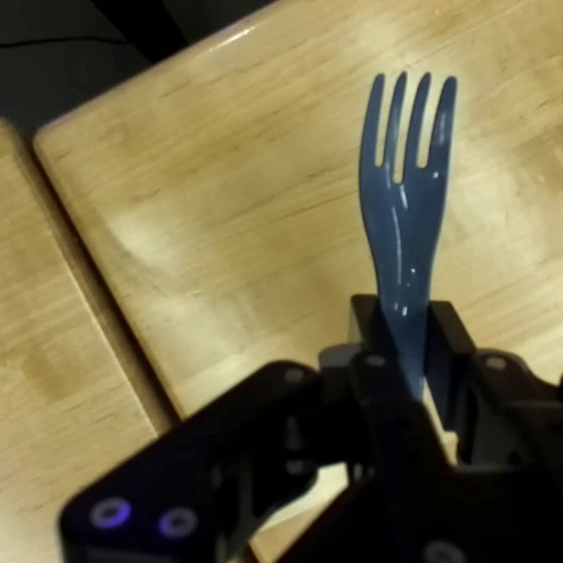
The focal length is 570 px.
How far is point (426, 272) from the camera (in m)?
0.165
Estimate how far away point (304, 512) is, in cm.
26.2
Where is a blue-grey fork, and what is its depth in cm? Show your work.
Location: (407, 202)
Edges: (365, 229), (438, 236)
Size in pixels = √((438 - 365)² + (236 - 229)²) = 73 px
True size ≈ 2.1 cm
Depth = focal length × true size / size in pixels = 570 × 2.1 / 73 = 16.4 cm
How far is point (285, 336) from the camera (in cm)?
25.5
